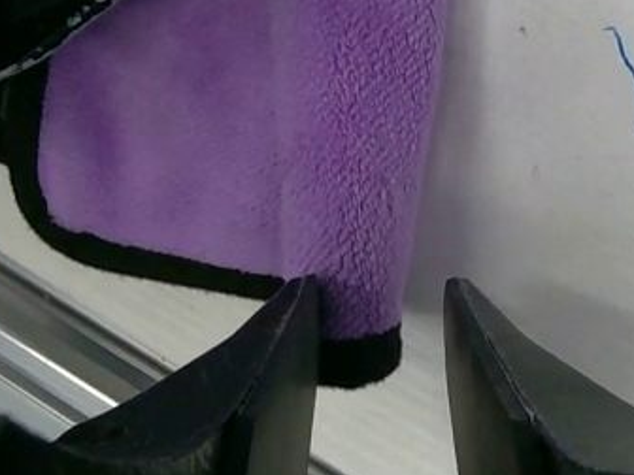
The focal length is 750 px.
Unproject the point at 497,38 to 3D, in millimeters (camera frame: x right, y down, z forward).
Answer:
(39, -43, 157)

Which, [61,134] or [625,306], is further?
[61,134]

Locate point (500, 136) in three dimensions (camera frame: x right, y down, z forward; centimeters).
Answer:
(4.2, -2.3, 16.4)

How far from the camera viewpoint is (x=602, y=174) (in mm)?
157

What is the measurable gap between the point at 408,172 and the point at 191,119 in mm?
64

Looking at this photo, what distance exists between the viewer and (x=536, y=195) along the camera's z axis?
165 mm

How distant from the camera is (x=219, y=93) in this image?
18.1 cm

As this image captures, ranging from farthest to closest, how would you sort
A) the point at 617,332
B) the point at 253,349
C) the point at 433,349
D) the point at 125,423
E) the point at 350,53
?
the point at 433,349
the point at 617,332
the point at 350,53
the point at 253,349
the point at 125,423

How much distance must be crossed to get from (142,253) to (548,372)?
0.145 meters

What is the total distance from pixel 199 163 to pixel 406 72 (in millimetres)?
66

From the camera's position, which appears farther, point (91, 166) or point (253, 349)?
point (91, 166)

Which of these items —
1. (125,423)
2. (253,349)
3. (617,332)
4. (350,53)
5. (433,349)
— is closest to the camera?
(125,423)

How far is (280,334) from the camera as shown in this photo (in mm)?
111

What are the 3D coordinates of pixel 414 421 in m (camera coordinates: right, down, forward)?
(0.026, 0.049, 0.199)

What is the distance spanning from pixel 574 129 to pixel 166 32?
0.098 meters

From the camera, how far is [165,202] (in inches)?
7.89

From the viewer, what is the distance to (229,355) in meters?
0.104

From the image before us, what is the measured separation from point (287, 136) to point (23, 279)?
0.128 metres

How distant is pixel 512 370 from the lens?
0.094 m

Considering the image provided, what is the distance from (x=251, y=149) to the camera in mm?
182

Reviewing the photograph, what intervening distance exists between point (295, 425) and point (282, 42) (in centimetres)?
8.1

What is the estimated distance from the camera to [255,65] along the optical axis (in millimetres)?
174
